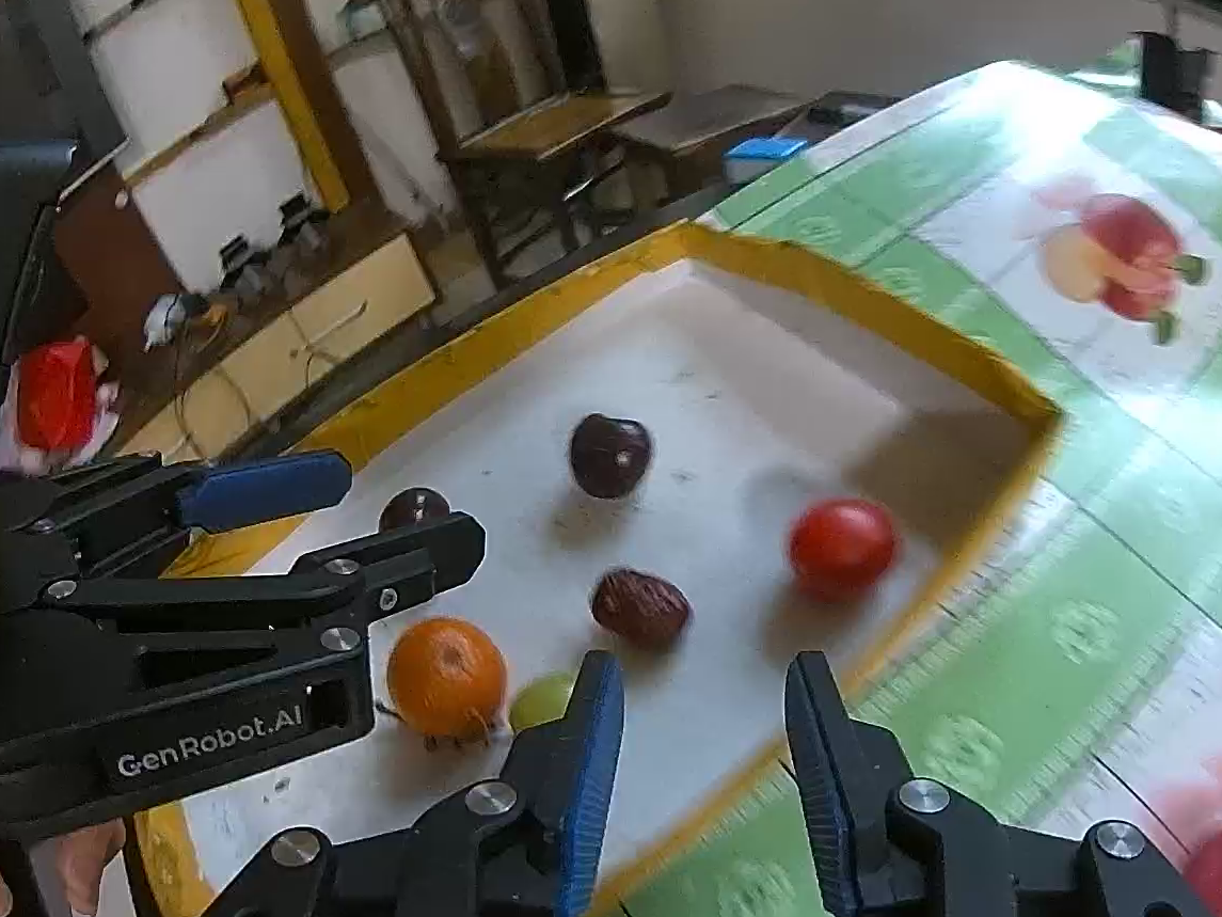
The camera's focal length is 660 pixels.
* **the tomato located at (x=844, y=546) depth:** 0.18 metres
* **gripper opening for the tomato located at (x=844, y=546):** 0.03 metres
